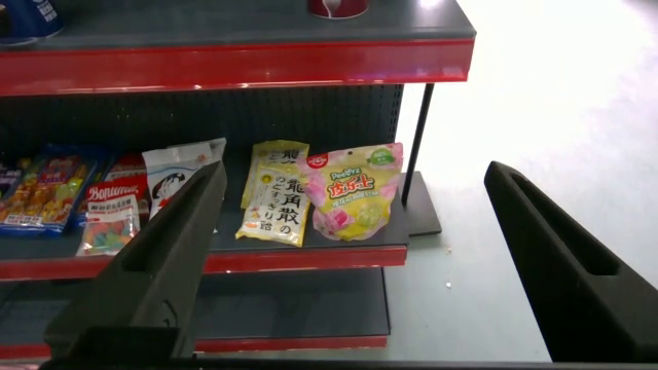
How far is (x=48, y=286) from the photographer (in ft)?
3.504

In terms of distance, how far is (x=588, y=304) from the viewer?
0.076 metres

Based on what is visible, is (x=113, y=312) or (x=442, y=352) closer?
(x=113, y=312)

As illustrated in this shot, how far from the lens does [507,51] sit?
6.375 ft

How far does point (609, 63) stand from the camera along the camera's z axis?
1.896 metres

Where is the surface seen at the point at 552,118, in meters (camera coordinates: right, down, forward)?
(1.123, -0.338, 1.662)

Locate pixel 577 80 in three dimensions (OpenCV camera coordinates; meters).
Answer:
(1.363, -0.577, 1.815)

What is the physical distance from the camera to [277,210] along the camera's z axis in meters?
0.695

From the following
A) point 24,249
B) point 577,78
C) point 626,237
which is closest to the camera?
point 24,249

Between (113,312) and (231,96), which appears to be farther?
(231,96)

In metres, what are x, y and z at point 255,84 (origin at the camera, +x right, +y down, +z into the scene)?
(-0.072, -0.103, 0.341)

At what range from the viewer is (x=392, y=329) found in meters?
1.069

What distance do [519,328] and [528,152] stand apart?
831 mm

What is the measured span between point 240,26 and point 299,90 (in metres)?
0.412

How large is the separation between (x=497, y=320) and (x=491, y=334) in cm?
5.4

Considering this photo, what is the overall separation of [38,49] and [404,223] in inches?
24.09

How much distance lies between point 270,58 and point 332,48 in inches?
2.38

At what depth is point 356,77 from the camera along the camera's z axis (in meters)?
0.336

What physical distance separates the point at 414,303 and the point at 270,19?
101.9 centimetres

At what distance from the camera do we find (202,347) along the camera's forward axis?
38.87 inches

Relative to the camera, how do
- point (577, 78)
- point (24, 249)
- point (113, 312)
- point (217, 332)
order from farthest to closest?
point (577, 78) → point (217, 332) → point (24, 249) → point (113, 312)

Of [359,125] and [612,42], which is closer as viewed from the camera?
[359,125]

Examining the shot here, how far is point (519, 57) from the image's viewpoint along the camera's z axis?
6.281ft
